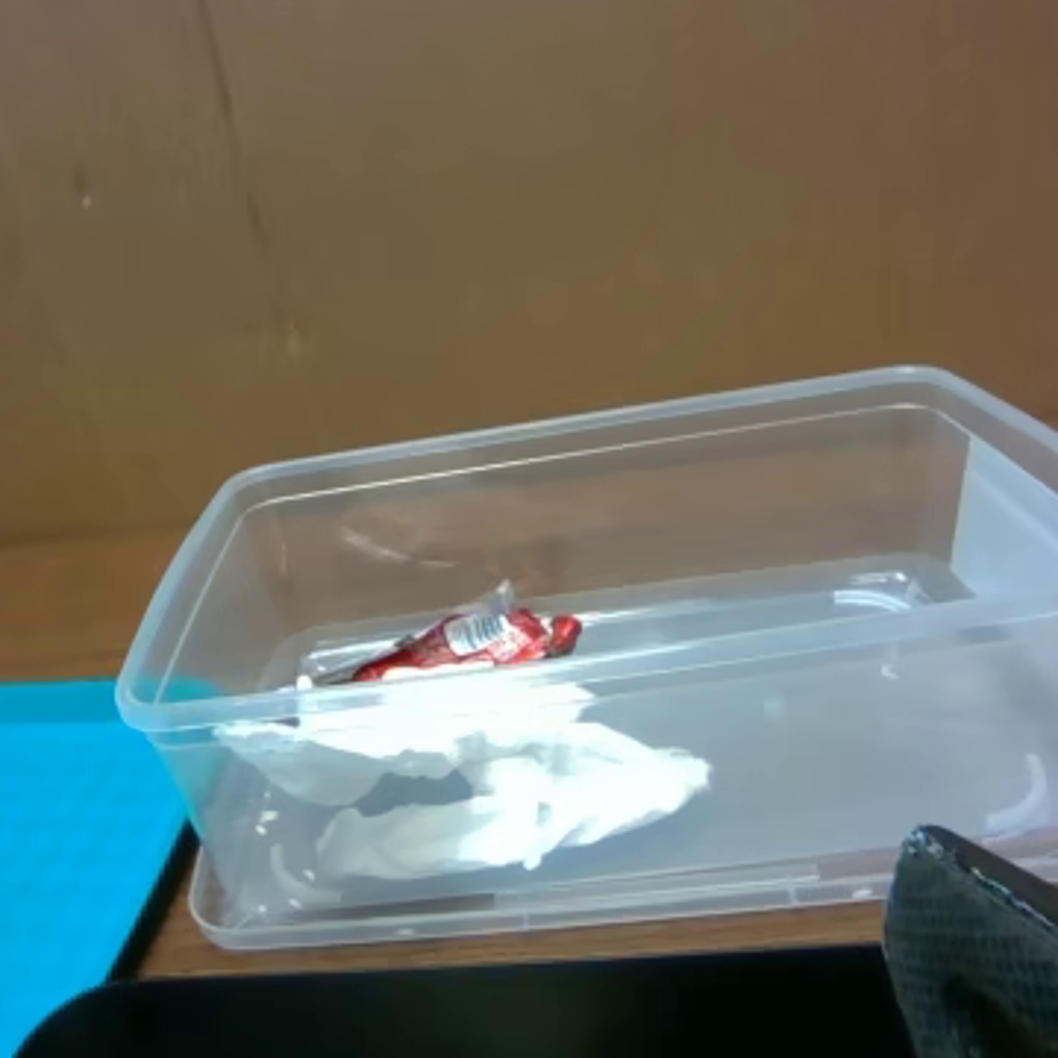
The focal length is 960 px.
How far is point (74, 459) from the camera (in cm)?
65.6
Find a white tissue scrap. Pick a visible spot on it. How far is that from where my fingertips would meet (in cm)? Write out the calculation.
Where the fingertips would meet: pixel (424, 875), depth ≈ 9.5 cm
White tissue scrap: pixel (589, 783), depth ≈ 29.7 cm
Ahead = object depth - fingertip depth = 29.7 - 9.5 = 20.2 cm
Right of the fingertips ≈ 5.1 cm
Down from the fingertips ≈ 4.5 cm
Total distance = √(ahead² + right² + down²) = √(20.2² + 5.1² + 4.5²) = 21.3 cm
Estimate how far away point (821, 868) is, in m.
0.302
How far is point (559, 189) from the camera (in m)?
0.543
